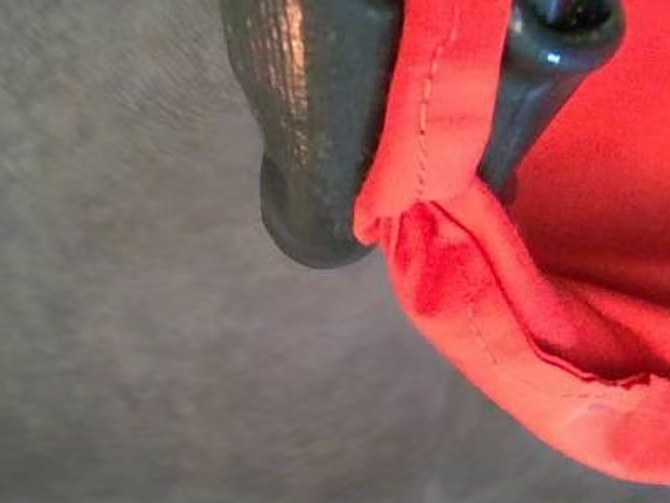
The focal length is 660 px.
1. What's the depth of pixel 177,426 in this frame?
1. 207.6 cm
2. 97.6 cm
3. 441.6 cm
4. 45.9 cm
4.
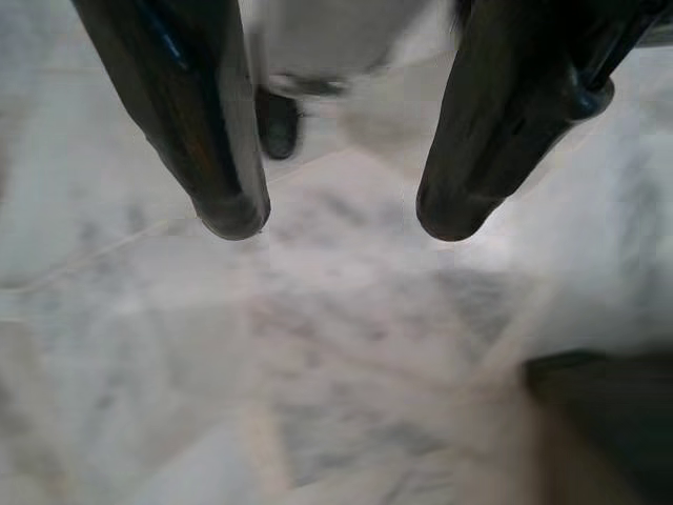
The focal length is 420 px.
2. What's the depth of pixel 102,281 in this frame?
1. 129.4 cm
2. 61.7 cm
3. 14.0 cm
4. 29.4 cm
2.
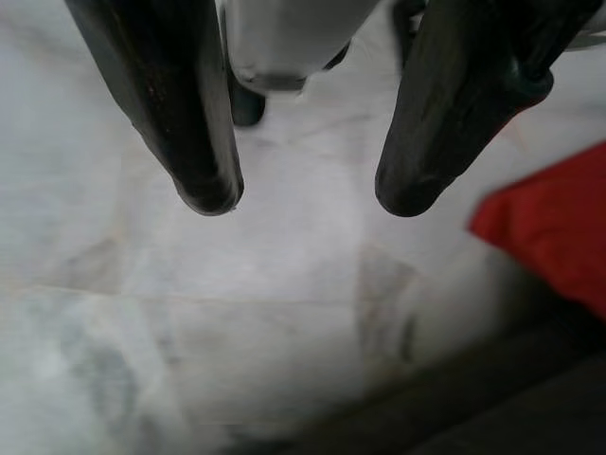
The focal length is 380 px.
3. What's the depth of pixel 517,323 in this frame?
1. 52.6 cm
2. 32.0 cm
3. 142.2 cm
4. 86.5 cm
4.
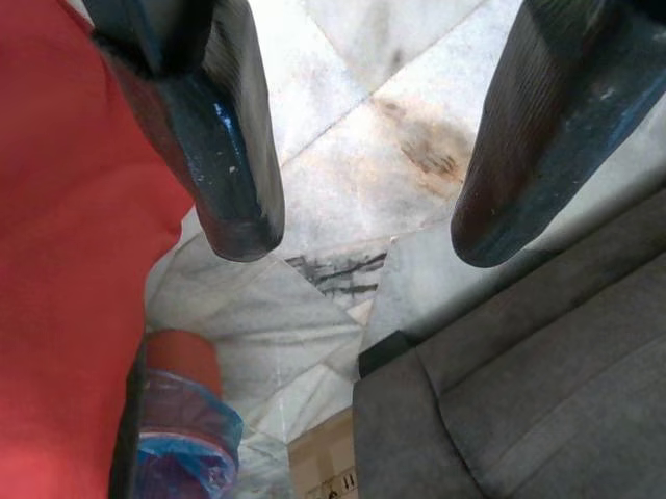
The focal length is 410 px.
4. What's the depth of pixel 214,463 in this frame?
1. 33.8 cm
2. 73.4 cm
2.
